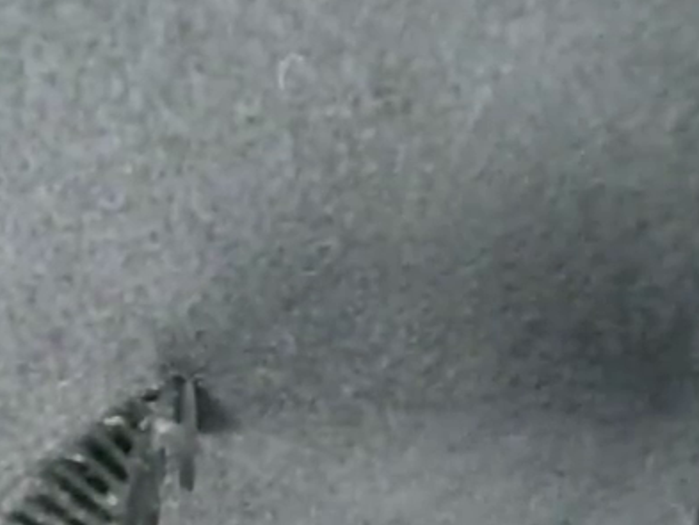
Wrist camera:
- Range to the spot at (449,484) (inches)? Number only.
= 4.9
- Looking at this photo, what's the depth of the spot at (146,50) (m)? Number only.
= 0.093
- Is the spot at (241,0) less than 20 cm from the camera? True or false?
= true
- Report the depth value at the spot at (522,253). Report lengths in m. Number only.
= 0.108
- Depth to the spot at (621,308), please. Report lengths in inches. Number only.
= 4.4
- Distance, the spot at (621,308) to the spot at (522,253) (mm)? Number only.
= 16
